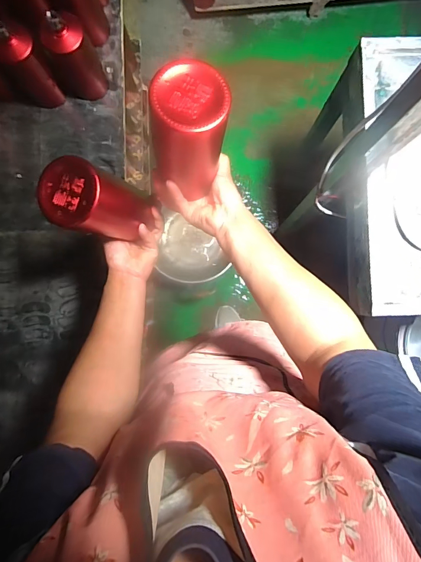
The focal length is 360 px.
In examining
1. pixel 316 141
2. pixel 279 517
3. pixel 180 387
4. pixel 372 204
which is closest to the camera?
pixel 279 517

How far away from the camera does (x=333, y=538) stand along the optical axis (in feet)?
0.640

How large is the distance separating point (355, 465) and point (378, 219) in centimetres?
58.1

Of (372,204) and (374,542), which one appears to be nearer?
(374,542)

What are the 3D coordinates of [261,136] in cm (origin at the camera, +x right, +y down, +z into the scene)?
(19.3, -54.9, 136.2)

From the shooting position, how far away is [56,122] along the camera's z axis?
0.860 metres

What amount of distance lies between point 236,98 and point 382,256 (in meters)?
1.210

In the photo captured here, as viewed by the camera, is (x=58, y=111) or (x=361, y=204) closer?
(x=361, y=204)

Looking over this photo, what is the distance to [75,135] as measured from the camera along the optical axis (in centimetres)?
86.0

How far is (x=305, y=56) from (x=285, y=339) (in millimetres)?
1520

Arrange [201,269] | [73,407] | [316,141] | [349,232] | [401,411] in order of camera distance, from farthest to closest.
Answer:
1. [201,269]
2. [316,141]
3. [349,232]
4. [73,407]
5. [401,411]

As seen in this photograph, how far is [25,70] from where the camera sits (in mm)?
754

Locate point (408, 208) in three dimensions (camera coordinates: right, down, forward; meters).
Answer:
(0.397, -0.145, 0.716)

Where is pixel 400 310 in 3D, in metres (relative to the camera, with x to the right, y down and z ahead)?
(0.369, 0.058, 0.695)

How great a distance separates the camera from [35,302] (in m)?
0.848

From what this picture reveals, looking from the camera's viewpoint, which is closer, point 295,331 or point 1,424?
point 295,331

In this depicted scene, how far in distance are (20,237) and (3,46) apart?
1.268 ft

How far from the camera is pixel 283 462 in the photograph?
0.249 metres

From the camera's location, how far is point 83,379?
43.6 centimetres

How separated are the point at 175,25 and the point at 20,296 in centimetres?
124.1

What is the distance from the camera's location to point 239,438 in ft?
0.963

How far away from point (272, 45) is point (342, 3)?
0.289m

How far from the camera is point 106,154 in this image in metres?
0.869
